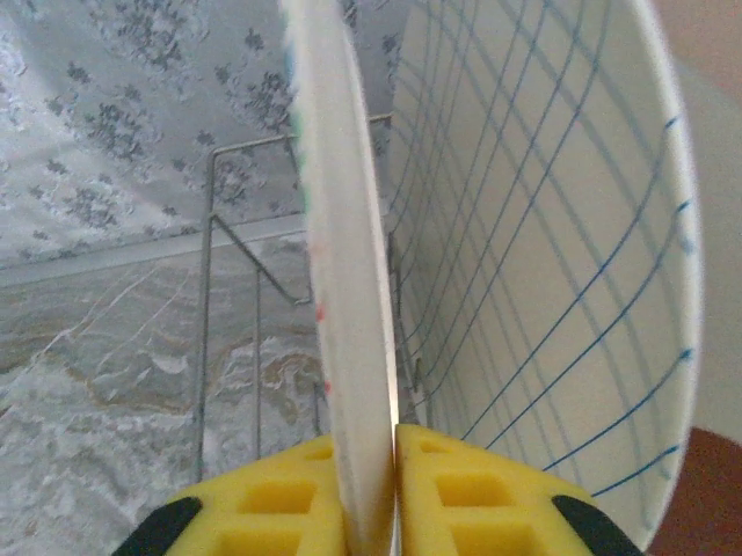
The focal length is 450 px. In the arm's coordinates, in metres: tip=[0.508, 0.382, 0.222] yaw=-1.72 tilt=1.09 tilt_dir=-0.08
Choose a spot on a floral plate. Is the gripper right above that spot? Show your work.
Floral plate: pixel (342, 291)
Where the gripper would land: (377, 449)
Error right in the picture ~ 0.002 m
Error up in the picture ~ 0.005 m
Picture right, in the arm's axes = (cos(yaw), sin(yaw)) = (cos(-1.72), sin(-1.72)) = (-0.149, -0.989)
Picture up, in the arm's axes = (-sin(yaw), cos(yaw)) = (0.989, -0.149)
Move = error right * picture right + error up * picture up = 0.002 * (-0.149, -0.989) + 0.005 * (0.989, -0.149) = (0.005, -0.003) m
Goal = tip + move = (0.508, 0.382) + (0.005, -0.003) = (0.513, 0.379) m
Distance to move = sqrt(0.005**2 + (-0.003)**2) = 0.006 m
Lined up (within 0.02 m)? 0.006 < 0.02, so yes
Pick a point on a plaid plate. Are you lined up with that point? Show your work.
Plaid plate: pixel (545, 291)
Where the gripper would land: (377, 449)
Error right in the picture ~ 0.049 m
Error up in the picture ~ 0.051 m
Picture right, in the arm's axes = (cos(yaw), sin(yaw)) = (cos(-1.72), sin(-1.72)) = (-0.149, -0.989)
Picture up, in the arm's axes = (-sin(yaw), cos(yaw)) = (0.989, -0.149)
Move = error right * picture right + error up * picture up = 0.049 * (-0.149, -0.989) + 0.051 * (0.989, -0.149) = (0.043, -0.056) m
Goal = tip + move = (0.508, 0.382) + (0.043, -0.056) = (0.551, 0.326) m
Distance to move = sqrt(0.043**2 + (-0.056)**2) = 0.071 m
Lined up (within 0.02 m)? 0.071 >= 0.02, so no
